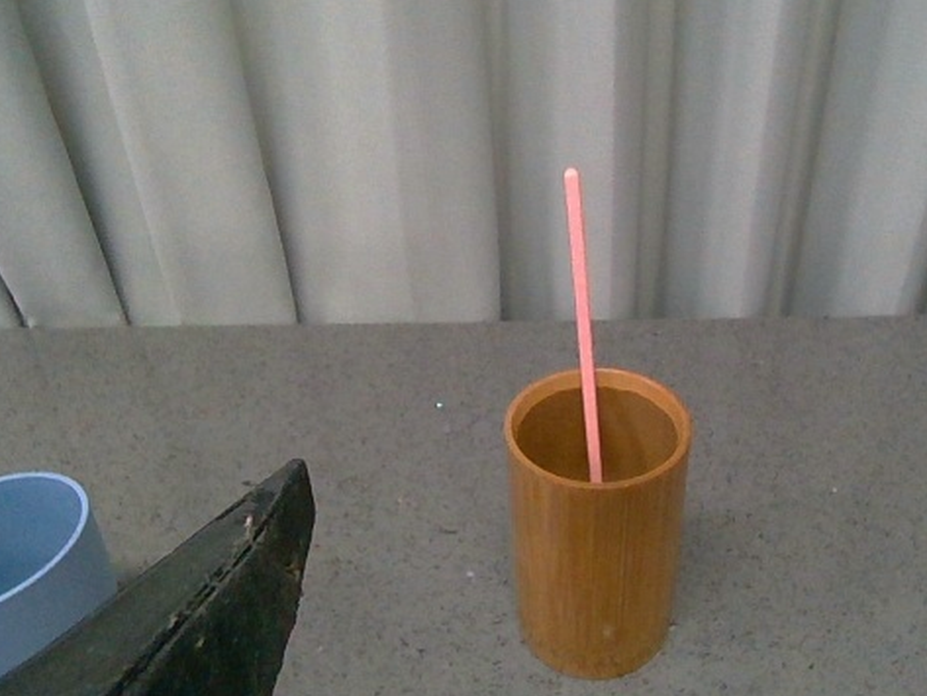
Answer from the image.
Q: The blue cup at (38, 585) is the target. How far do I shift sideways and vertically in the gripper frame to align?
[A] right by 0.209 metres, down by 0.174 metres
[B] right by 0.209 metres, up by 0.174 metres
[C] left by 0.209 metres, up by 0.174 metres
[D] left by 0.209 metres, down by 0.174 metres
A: D
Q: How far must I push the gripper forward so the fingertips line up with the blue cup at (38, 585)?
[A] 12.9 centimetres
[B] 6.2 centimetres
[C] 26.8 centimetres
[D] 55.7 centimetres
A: A
